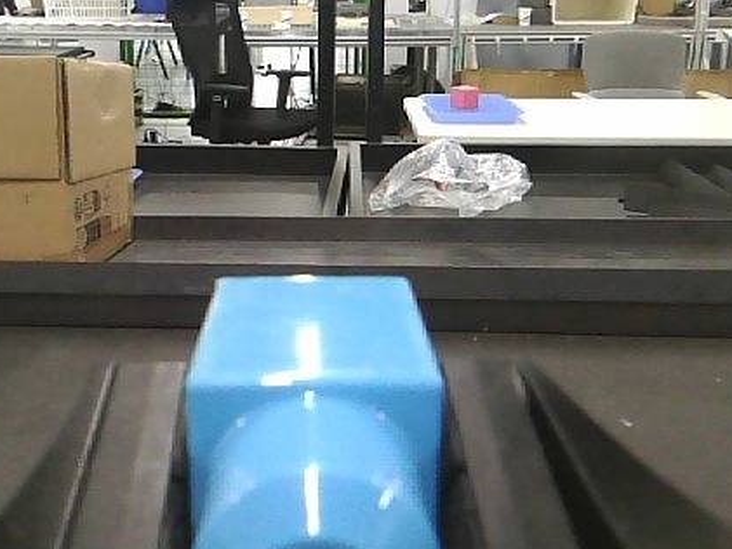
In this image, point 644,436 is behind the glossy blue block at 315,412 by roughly 687 millimeters.
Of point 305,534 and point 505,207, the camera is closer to point 305,534.
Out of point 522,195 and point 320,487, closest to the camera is point 320,487.
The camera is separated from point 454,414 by 97 millimeters.
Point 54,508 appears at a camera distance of 83 millimeters.
